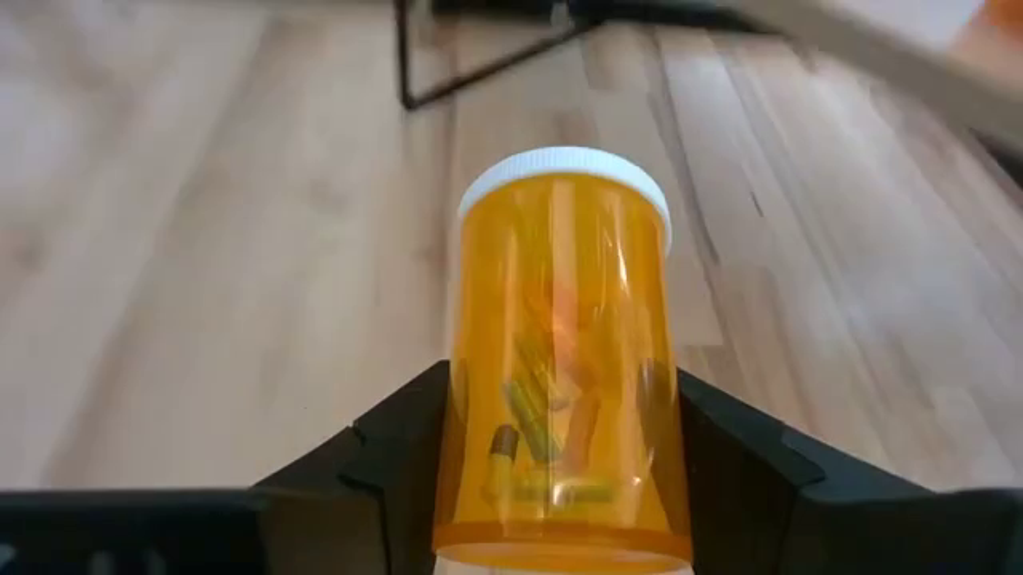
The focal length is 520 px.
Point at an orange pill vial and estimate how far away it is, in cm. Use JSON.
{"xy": [563, 494], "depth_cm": 6.7}
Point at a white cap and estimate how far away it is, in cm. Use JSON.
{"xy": [545, 160], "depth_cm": 9.3}
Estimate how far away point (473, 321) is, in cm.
8.8
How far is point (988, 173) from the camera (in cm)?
36.2
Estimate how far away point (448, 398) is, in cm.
8.9
